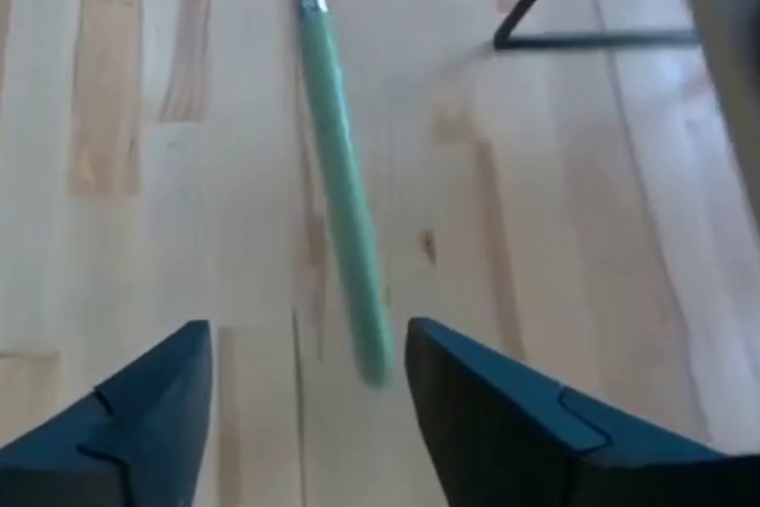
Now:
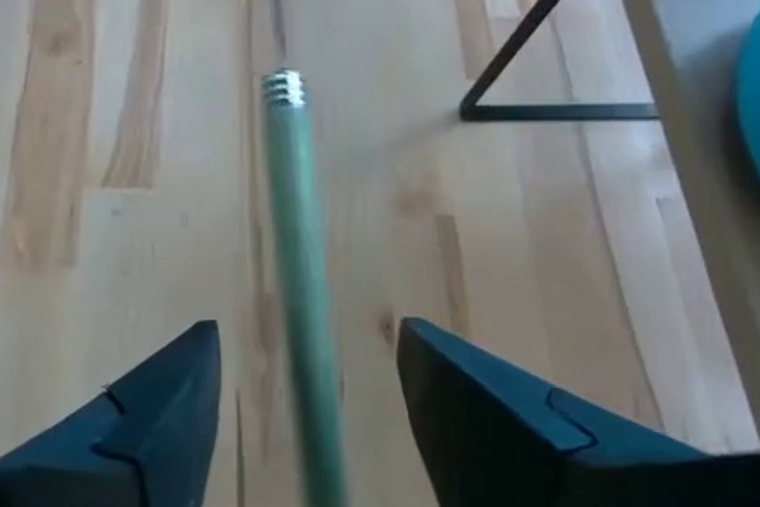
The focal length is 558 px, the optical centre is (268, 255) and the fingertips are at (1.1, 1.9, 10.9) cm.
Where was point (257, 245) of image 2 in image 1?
[305, 168]
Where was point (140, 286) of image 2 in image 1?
[199, 213]
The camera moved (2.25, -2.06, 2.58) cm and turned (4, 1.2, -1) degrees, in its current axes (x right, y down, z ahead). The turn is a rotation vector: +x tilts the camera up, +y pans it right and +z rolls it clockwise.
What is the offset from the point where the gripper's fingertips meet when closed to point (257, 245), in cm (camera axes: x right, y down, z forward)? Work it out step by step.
In image 1: (305, 168)
Lens distortion: small
With the camera's turn undone = (305, 168) rotated by (-4, -1.2, 1) degrees = (294, 208)
Disparity in x = 294 - 257 = 37 px
Pixels from centre = 294 - 268 = 26 px
Depth = (focal length · move right - pixels from centre · move ahead) / disparity = (558 · 2.25 - 26 · 2.58) / 37 = (1255.5 - 67.08) / 37 = 1188.42 / 37 = 32.1 cm
Right of the camera = (x - centre x) · depth / focal length = (257 - 268) · 32.1 / 558 = -0.6 cm
Down from the camera = (y - centre y) · depth / focal length = (245 - 255) · 32.1 / 558 = -0.6 cm
From the fingertips = (right, down, depth) - fingertips = (-0.6, -0.6, 32.1) - (1.1, 1.9, 10.9) = (-1.7, -2.5, 21.2) cm
Between the fingers? no
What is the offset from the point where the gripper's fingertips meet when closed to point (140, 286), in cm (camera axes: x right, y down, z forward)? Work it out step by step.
In image 1: (199, 213)
Lens distortion: small
With the camera's turn undone = (199, 213) rotated by (-4, -1.2, 1) degrees = (188, 251)
Disparity in x = 188 - 140 = 48 px
Pixels from centre = 188 - 268 = -80 px
Depth = (focal length · move right - pixels from centre · move ahead) / disparity = (558 · 2.25 - (-80) · 2.58) / 48 = (1255.5 - (-206.4)) / 48 = 1461.9 / 48 = 30.5 cm
Right of the camera = (x - centre x) · depth / focal length = (140 - 268) · 30.5 / 558 = -7.0 cm
Down from the camera = (y - centre y) · depth / focal length = (286 - 255) · 30.5 / 558 = 1.7 cm
From the fingertips = (right, down, depth) - fingertips = (-7.0, 1.7, 30.5) - (1.1, 1.9, 10.9) = (-8.1, -0.2, 19.6) cm
Between the fingers? no
